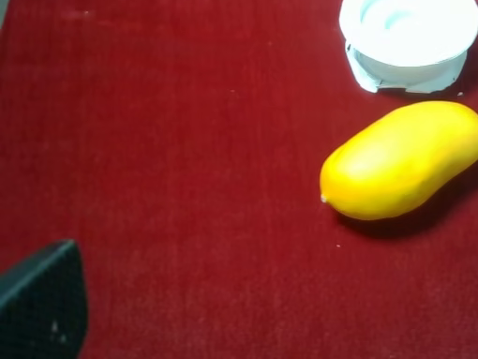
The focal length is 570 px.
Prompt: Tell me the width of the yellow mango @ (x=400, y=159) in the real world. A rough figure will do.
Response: My estimate is 6 cm.

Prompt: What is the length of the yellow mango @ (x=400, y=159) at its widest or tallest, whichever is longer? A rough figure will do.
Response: close to 11 cm

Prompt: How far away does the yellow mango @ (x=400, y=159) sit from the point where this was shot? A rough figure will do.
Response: The yellow mango @ (x=400, y=159) sits about 34 cm away.

